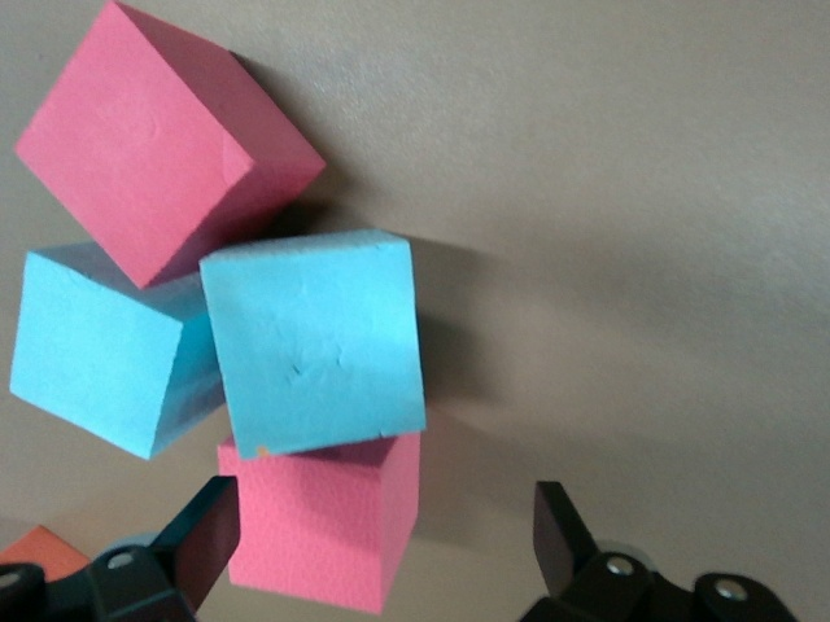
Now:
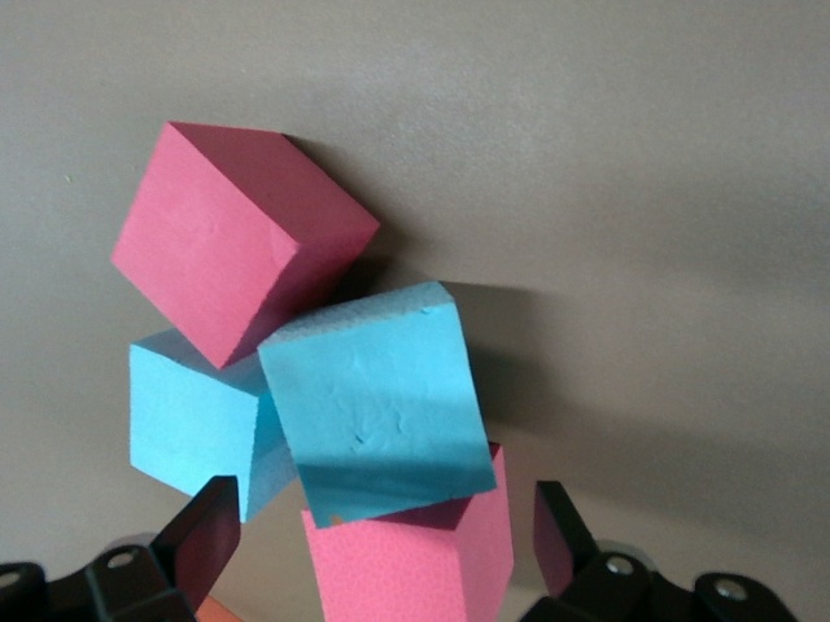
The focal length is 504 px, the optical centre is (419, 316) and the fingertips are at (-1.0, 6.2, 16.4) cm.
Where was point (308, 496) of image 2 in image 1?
[235, 426]
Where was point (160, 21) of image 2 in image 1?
out of view
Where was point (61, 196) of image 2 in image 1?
out of view
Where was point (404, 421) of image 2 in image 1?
[344, 356]
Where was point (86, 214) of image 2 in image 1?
out of view
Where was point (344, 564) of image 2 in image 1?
[258, 502]
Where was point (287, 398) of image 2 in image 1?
[226, 319]
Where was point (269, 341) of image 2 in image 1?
[210, 258]
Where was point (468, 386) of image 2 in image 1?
[412, 328]
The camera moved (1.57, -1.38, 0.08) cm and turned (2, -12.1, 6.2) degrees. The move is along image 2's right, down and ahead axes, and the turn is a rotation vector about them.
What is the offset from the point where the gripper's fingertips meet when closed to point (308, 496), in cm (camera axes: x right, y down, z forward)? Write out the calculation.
In image 1: (235, 426)
Lens distortion: small
Without the rotation = (235, 426) rotated by (-2, 12.1, -6.2) degrees = (360, 452)
Disparity in x = 360 - 308 = 52 px
Pixels from centre = 360 - 419 = -59 px
Depth = (focal length · move right - pixels from centre · move ahead) / disparity = (504 · 1.57 - (-59) · 0.08) / 52 = (791.28 - (-4.72)) / 52 = 796 / 52 = 15.3 cm
Right of the camera = (x - centre x) · depth / focal length = (308 - 419) · 15.3 / 504 = -3.4 cm
Down from the camera = (y - centre y) · depth / focal length = (496 - 316) · 15.3 / 504 = 5.5 cm
Offset = (right, down, depth) - fingertips = (-3.4, 5.5, 15.3) - (-1.0, 6.2, 16.4) = (-2.4, -0.7, -1.1) cm
If I closed now, would that point be between the fingertips? maybe
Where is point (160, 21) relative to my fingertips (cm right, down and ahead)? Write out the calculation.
In image 1: out of view, so can't triangulate
Depth ≈ 21.6 cm
Right of the camera ≈ -11.2 cm
Down from the camera ≈ -12.8 cm
Offset = (right, down, depth) - fingertips = (-11.2, -12.8, 21.6) - (-1.0, 6.2, 16.4) = (-10.2, -19.0, 5.2) cm
If I closed now, would that point be between the fingertips? no
